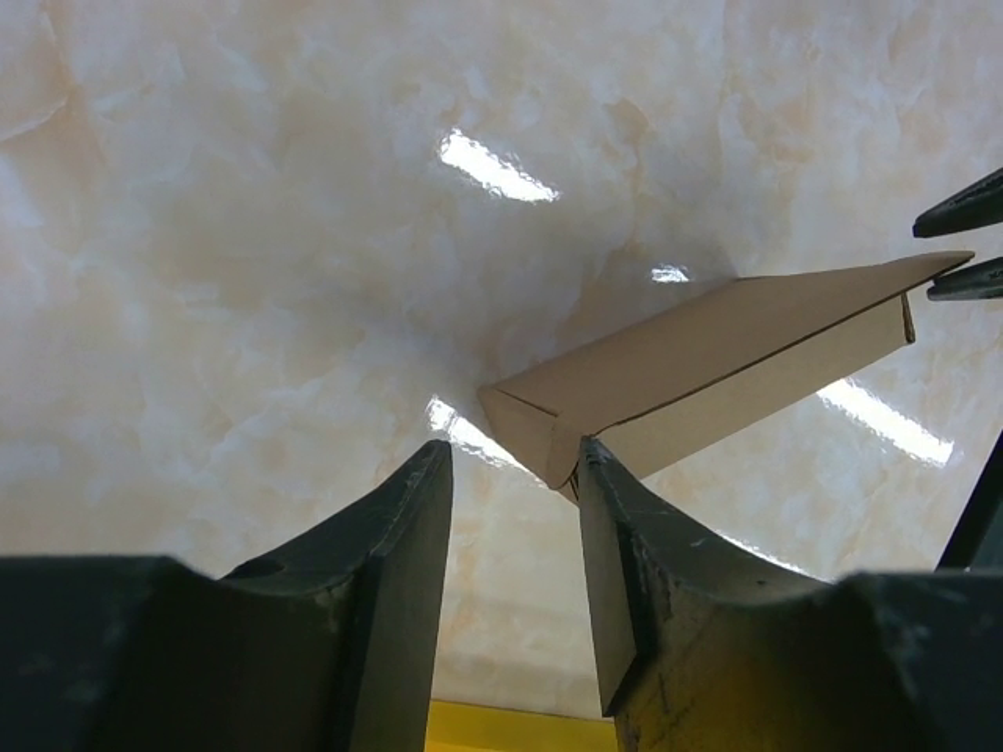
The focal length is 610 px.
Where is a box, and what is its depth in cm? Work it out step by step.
Location: (680, 379)
Endpoints: (512, 454), (970, 258)
Span in pixels = √((970 - 512)² + (454 - 258)²) = 498 px
True span ≈ 15.7 cm
Depth = focal length · true span / span in pixels = 610 · 15.7 / 498 = 19.2 cm
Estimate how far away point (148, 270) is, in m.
0.208
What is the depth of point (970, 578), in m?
0.033
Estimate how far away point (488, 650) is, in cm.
26.2
